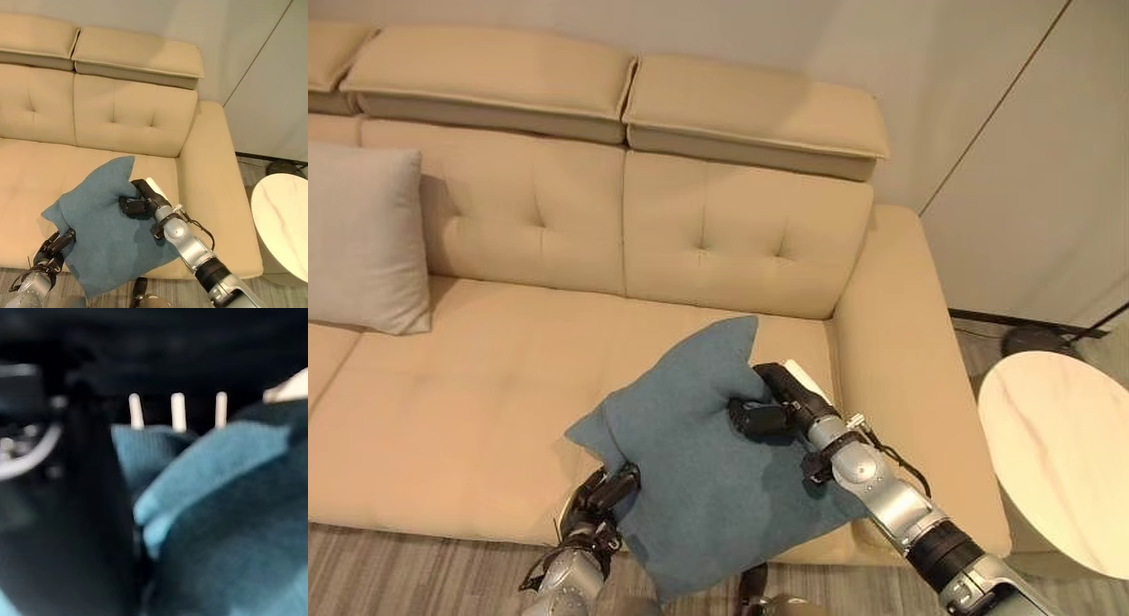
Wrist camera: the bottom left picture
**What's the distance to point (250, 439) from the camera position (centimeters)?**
~9.8 cm.

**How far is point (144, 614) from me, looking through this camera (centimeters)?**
~10.9 cm.

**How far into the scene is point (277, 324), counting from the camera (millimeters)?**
~58 mm.

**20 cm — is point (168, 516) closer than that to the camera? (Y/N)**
Y.

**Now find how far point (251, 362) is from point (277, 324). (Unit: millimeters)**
~12 mm.

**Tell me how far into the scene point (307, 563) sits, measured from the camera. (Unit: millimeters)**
~69 mm.

